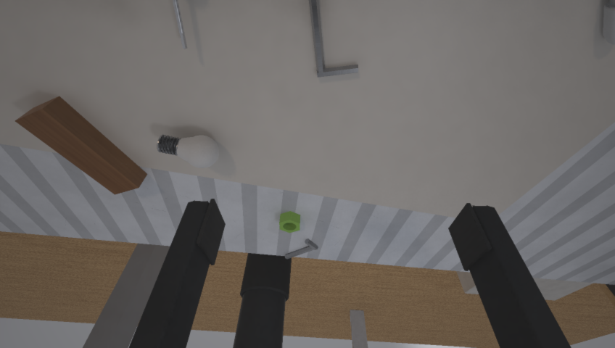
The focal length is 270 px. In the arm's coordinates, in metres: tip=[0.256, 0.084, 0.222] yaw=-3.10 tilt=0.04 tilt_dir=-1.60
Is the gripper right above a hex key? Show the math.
Hex key: pixel (320, 46)
Where the gripper would land: (327, 72)
Error right in the picture ≈ -0.006 m
Error up in the picture ≈ 0.018 m
Picture right, in the arm's axes = (cos(yaw), sin(yaw)) = (cos(-3.10), sin(-3.10)) = (-0.999, -0.042)
Picture up, in the arm's axes = (-sin(yaw), cos(yaw)) = (0.042, -0.999)
Move = error right × picture right + error up × picture up = -0.006 × (-0.999, -0.042) + 0.018 × (0.042, -0.999) = (0.007, -0.018) m
Goal = tip + move = (0.256, 0.084) + (0.007, -0.018) = (0.263, 0.066) m
Length of the move = √(0.007² + (-0.018)²) = 0.019 m
Lined up (within 0.02 m)? 0.019 < 0.02, so yes
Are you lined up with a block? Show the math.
Block: pixel (83, 145)
Where the gripper would land: (327, 72)
Error right in the picture ≈ -0.216 m
Error up in the picture ≈ -0.060 m
Picture right, in the arm's axes = (cos(yaw), sin(yaw)) = (cos(-3.10), sin(-3.10)) = (-0.999, -0.042)
Picture up, in the arm's axes = (-sin(yaw), cos(yaw)) = (0.042, -0.999)
Move = error right × picture right + error up × picture up = -0.216 × (-0.999, -0.042) + (-0.060) × (0.042, -0.999) = (0.213, 0.069) m
Goal = tip + move = (0.256, 0.084) + (0.213, 0.069) = (0.469, 0.153) m
Length of the move = √(0.213² + 0.069²) = 0.224 m
Lined up (within 0.02 m)? 0.224 ≥ 0.02, so no
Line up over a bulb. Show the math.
Bulb: pixel (191, 149)
Where the gripper would land: (327, 72)
Error right in the picture ≈ -0.117 m
Error up in the picture ≈ -0.060 m
Picture right, in the arm's axes = (cos(yaw), sin(yaw)) = (cos(-3.10), sin(-3.10)) = (-0.999, -0.042)
Picture up, in the arm's axes = (-sin(yaw), cos(yaw)) = (0.042, -0.999)
Move = error right × picture right + error up × picture up = -0.117 × (-0.999, -0.042) + (-0.060) × (0.042, -0.999) = (0.114, 0.065) m
Goal = tip + move = (0.256, 0.084) + (0.114, 0.065) = (0.370, 0.149) m
Length of the move = √(0.114² + 0.065²) = 0.131 m
Already lined up (within 0.02 m)? 0.131 ≥ 0.02, so no
